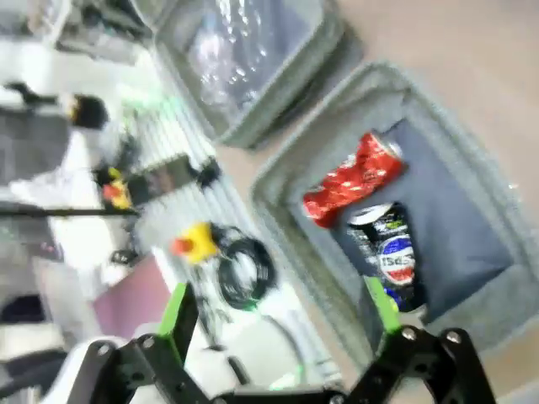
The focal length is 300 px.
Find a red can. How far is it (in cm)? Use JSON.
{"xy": [375, 164], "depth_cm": 29.8}
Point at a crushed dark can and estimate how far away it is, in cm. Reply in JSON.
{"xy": [379, 229], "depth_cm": 29.2}
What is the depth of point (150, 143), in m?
0.828
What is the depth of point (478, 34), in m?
0.250
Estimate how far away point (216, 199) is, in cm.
69.3
